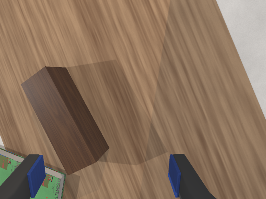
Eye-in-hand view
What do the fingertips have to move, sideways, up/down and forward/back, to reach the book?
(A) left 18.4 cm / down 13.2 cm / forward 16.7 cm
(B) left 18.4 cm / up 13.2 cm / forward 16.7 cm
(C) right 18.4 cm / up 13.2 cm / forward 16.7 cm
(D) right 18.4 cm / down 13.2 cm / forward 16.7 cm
A
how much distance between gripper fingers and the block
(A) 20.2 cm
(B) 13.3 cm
B
